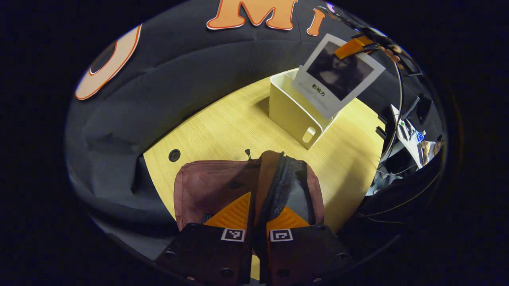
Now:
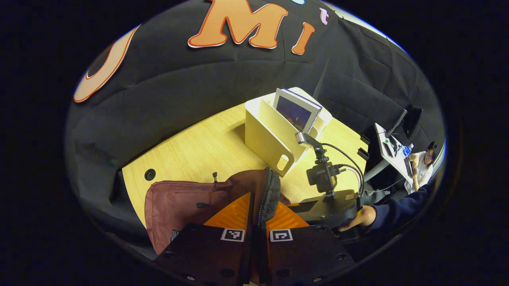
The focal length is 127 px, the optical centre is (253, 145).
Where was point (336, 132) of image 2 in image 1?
[356, 109]
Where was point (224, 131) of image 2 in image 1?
[247, 106]
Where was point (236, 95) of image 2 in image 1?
[256, 72]
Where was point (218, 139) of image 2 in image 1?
[242, 114]
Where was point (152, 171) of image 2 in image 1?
[177, 151]
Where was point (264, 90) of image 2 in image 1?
[282, 67]
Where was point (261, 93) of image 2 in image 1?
[280, 70]
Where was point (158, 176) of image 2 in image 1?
[183, 157]
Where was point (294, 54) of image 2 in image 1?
[309, 35]
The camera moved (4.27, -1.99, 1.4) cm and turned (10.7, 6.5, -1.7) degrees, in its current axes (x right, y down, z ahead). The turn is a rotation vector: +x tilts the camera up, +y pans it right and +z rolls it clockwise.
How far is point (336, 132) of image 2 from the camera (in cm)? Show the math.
Match in image 1: (356, 109)
Lens distortion: too large to triangulate
Estimated depth ~ 63.0 cm
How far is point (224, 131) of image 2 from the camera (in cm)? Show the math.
Match in image 1: (247, 106)
Lens distortion: too large to triangulate
Estimated depth ~ 53.5 cm
